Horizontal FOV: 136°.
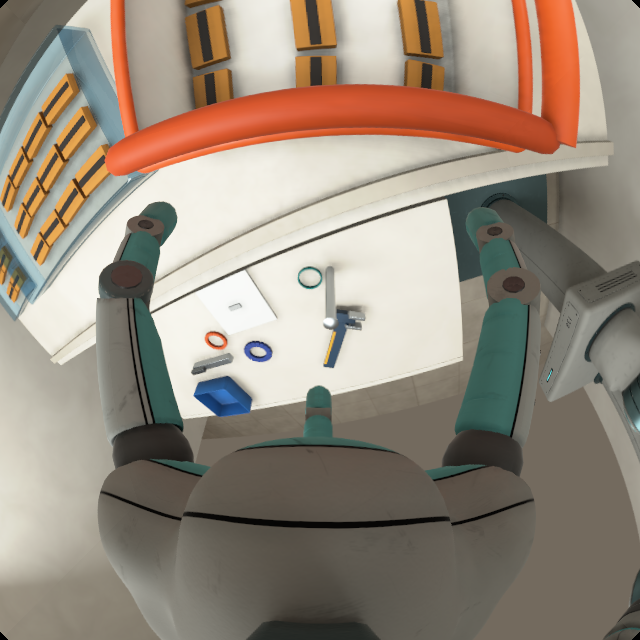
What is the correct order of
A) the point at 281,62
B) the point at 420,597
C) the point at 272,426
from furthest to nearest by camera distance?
the point at 272,426 > the point at 281,62 > the point at 420,597

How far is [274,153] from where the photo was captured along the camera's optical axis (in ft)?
1.159

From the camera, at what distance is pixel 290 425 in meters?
2.375

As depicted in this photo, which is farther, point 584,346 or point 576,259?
point 576,259

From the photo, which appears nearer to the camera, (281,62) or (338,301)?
(281,62)

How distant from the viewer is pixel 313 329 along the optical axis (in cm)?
58.8

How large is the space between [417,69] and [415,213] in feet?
0.787

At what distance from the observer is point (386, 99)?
0.076 meters

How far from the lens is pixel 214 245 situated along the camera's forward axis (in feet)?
1.501

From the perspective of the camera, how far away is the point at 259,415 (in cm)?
227.1

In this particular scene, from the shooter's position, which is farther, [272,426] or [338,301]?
[272,426]

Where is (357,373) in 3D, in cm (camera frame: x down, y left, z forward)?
(13.9, -9.8, 68.7)

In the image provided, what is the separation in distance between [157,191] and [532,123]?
514 mm

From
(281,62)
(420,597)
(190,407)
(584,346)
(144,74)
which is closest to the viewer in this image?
(420,597)

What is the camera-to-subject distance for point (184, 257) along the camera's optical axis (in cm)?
47.2

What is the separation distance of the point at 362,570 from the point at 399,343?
2.041 ft

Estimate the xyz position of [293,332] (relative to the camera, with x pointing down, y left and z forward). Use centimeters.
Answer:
(2.8, 5.9, 59.5)

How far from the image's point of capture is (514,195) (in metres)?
0.719

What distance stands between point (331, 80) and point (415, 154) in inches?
6.71

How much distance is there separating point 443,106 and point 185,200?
0.447m

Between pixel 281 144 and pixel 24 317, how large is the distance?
115.8 centimetres

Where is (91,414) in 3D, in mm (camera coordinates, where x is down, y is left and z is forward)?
(594, 1437, 1188)

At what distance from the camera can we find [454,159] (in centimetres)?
33.7
